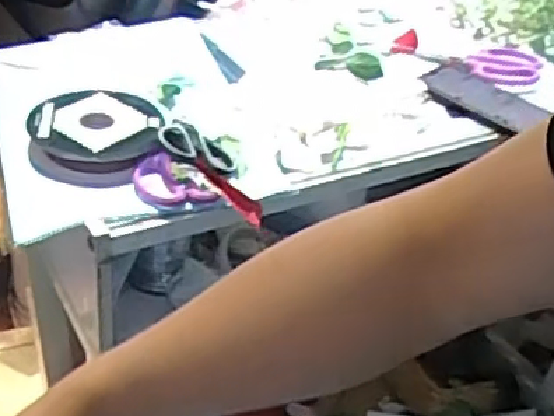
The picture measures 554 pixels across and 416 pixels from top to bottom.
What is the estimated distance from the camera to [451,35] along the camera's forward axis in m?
1.154

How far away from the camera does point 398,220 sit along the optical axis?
375 mm

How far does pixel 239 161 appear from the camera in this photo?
818mm

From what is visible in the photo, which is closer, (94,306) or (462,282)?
(462,282)

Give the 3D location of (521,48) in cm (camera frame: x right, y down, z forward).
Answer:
(32.5, -21.4, 111.4)

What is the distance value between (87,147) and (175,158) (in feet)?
0.295

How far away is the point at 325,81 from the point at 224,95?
143mm

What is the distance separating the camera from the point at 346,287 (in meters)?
0.379

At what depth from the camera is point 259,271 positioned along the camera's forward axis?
0.388 m

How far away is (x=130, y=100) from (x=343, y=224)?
1.735 ft

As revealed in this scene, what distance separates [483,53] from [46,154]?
614mm

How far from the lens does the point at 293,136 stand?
87.4 centimetres

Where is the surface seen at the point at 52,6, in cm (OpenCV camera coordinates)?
(-34.0, -30.6, 117.6)

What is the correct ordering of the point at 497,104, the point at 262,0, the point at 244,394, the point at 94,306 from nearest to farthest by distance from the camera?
the point at 244,394 < the point at 94,306 < the point at 497,104 < the point at 262,0

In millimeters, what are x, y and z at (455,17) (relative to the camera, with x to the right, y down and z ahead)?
(255, -274, 1187)

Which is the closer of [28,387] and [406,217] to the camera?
[406,217]

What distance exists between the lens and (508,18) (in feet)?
3.726

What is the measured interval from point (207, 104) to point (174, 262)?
18.4 cm

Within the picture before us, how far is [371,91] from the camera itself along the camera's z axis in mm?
982

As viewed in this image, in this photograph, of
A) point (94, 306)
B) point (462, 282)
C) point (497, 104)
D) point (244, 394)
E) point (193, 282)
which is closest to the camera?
point (462, 282)

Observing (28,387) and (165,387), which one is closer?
(165,387)

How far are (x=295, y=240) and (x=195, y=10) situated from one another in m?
0.838

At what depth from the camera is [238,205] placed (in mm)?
743
